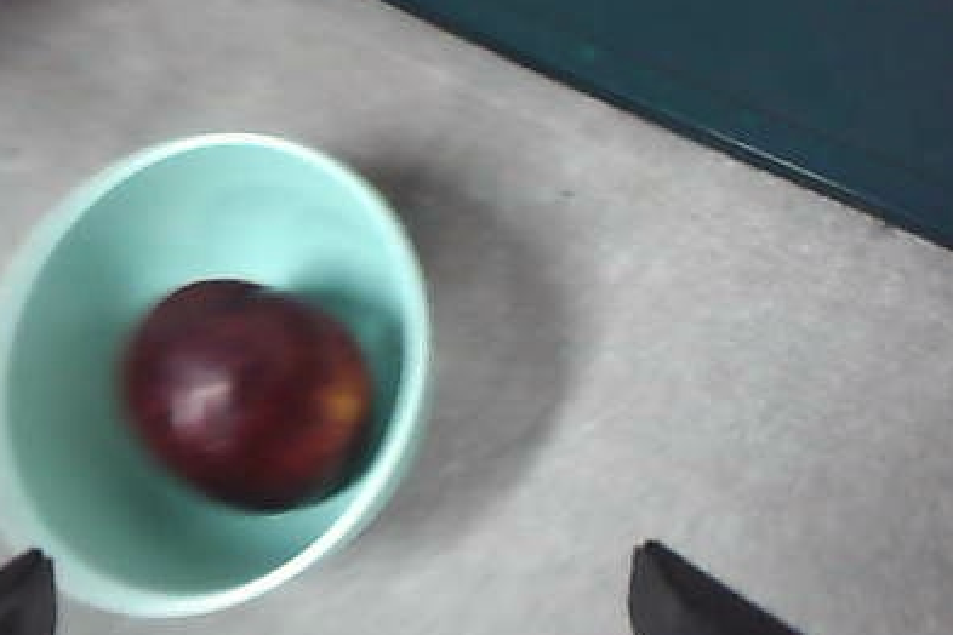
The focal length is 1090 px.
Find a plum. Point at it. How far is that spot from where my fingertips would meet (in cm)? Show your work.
Where the fingertips would meet: pixel (350, 581), depth ≈ 12.3 cm
Plum: pixel (250, 396), depth ≈ 25.9 cm
Forward = object depth - fingertip depth = 25.9 - 12.3 = 13.6 cm
Right of the fingertips ≈ -2.3 cm
Down from the fingertips ≈ -1.1 cm
Straight-line distance = √(forward² + right² + down²) = √(13.6² + (-2.3)² + (-1.1)²) = 13.8 cm
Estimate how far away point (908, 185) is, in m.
0.27
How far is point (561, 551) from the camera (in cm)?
28.0
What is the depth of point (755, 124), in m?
0.29
